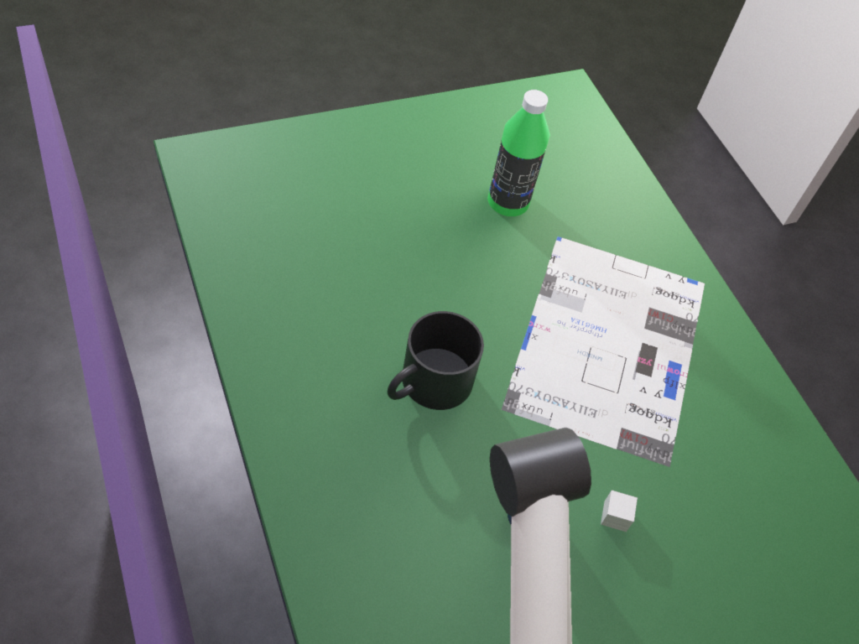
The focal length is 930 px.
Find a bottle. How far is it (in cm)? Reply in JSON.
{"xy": [520, 157], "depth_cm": 120.7}
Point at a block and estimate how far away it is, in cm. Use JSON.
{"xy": [618, 511], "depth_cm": 102.5}
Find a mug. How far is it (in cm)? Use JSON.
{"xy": [440, 352], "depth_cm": 115.0}
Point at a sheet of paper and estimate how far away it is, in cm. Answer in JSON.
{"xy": [607, 351], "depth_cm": 118.4}
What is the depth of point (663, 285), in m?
1.259
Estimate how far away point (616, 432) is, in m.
1.117
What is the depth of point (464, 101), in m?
1.427
